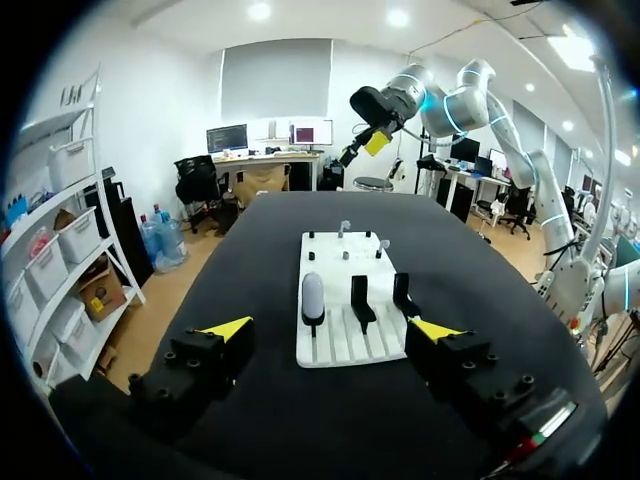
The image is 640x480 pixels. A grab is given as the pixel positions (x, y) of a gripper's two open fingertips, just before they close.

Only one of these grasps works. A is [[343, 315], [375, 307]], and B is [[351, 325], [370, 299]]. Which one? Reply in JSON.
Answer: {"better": "A", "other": "finger_hits_object"}

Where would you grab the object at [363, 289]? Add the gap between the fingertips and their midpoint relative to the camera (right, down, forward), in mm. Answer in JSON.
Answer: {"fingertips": [[343, 310], [375, 308]], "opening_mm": 42, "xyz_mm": [37, 82, 253]}

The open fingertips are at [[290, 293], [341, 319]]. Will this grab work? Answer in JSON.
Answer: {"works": true}

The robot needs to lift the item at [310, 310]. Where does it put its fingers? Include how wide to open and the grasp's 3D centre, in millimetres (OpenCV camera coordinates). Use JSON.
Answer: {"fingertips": [[293, 306], [333, 307]], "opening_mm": 47, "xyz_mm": [-19, 74, 239]}

